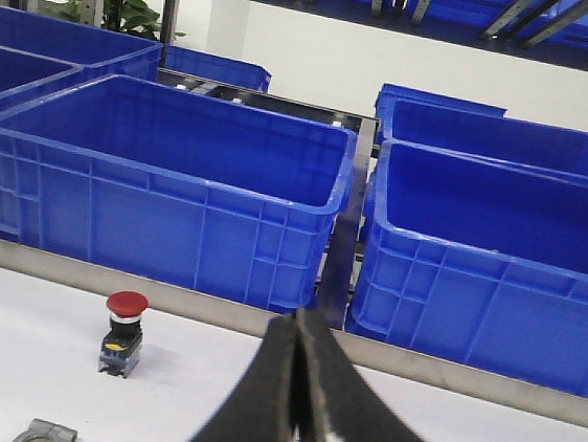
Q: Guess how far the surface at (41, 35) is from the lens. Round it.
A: About 48 in from the camera.
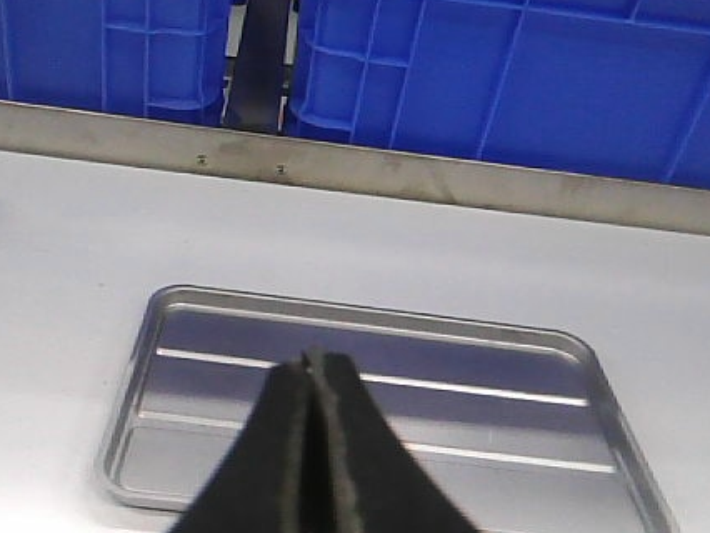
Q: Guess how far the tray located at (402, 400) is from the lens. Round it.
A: About 16 in from the camera.
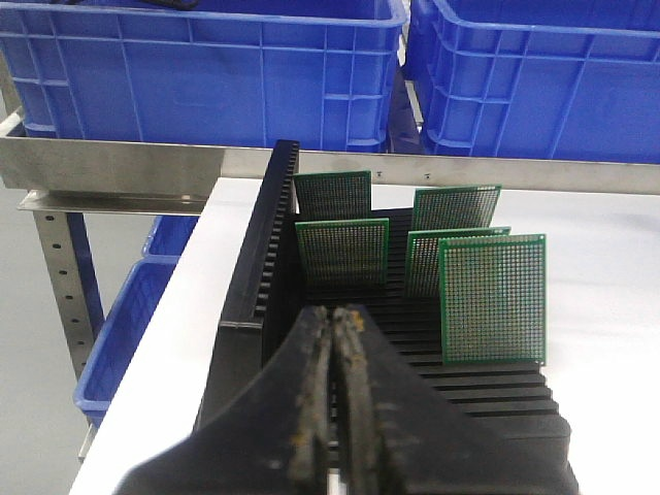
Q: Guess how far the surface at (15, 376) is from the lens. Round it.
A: About 49 in from the camera.
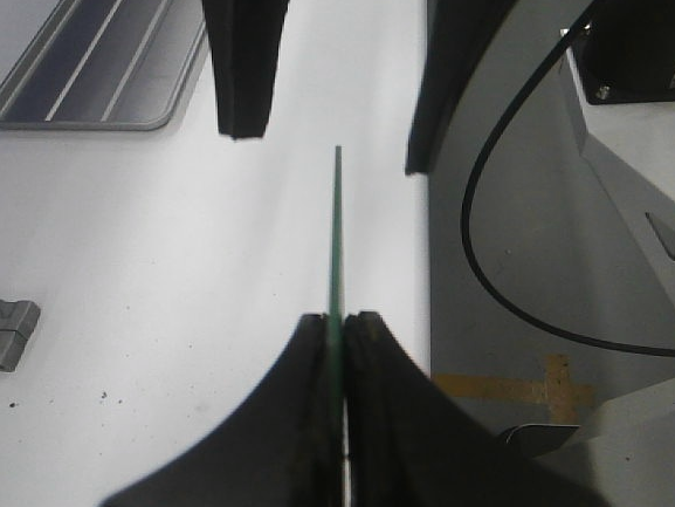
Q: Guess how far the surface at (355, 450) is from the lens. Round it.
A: About 4 in from the camera.
